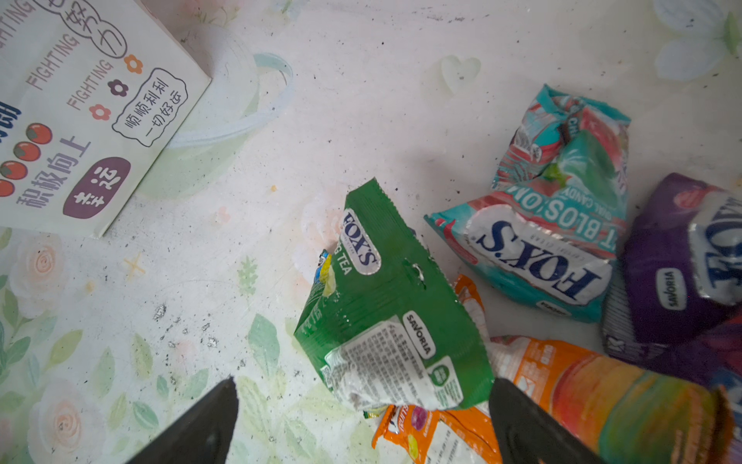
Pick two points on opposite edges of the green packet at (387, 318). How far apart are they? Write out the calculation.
Physical size: about 9.2 cm
Edge pixels: (314, 367), (446, 280)
Apparent size = sqrt((446 - 314)^2 + (367 - 280)^2) = 158 px
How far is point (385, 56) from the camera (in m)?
0.244
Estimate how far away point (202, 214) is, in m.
0.269
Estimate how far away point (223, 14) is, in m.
0.293
